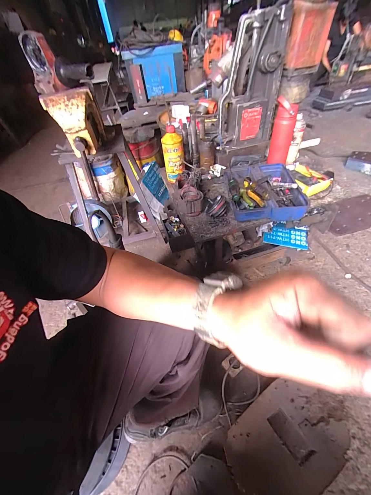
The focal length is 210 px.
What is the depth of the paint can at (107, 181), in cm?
122.7
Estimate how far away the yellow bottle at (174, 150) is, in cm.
84.5
